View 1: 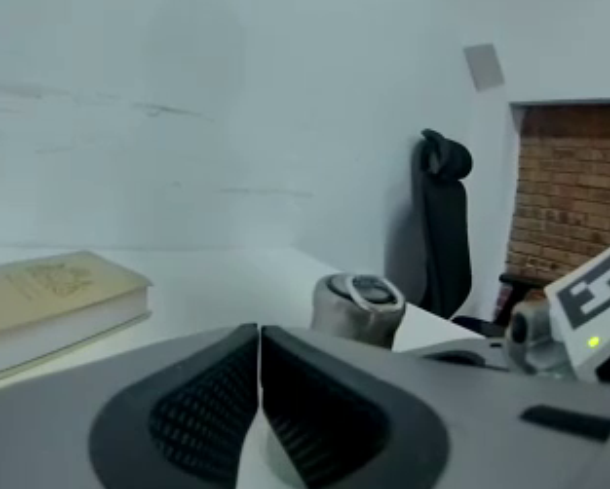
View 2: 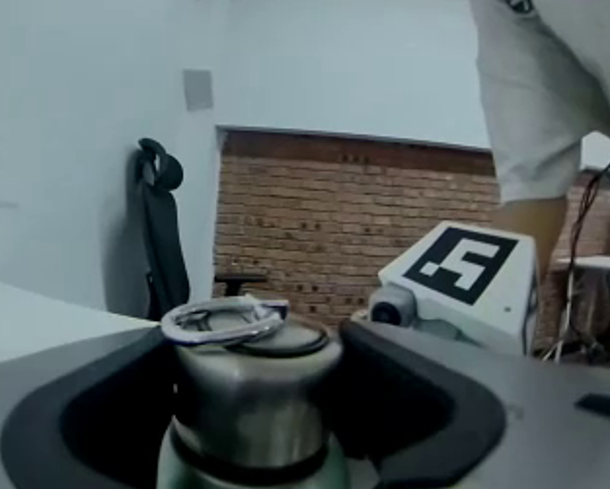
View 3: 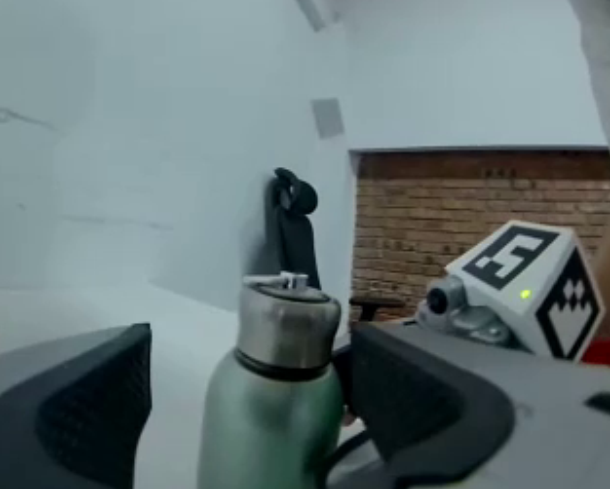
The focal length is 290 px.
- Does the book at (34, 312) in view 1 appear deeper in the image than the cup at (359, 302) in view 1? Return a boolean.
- true
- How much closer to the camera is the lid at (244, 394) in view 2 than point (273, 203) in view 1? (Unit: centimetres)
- 62.3 centimeters
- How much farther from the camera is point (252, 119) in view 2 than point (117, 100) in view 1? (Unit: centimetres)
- 106.5 centimeters
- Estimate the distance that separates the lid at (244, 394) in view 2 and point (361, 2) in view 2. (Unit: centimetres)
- 220.4 centimeters
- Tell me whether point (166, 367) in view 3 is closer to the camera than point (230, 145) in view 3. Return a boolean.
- true
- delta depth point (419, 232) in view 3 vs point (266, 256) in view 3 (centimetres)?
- 49.0 centimeters
